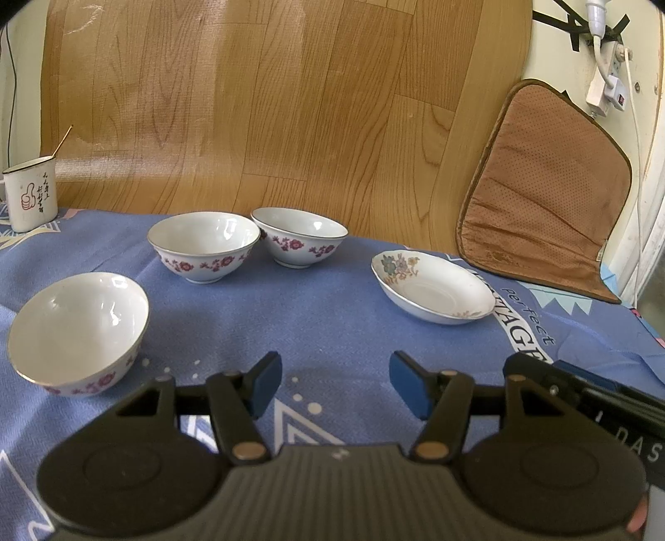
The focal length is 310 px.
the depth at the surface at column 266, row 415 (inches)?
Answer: about 5.8 in
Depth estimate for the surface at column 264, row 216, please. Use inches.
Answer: about 11.5 in
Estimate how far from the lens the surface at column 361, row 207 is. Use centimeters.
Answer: about 41.1 cm
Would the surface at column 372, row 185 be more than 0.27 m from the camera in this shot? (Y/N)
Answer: Y
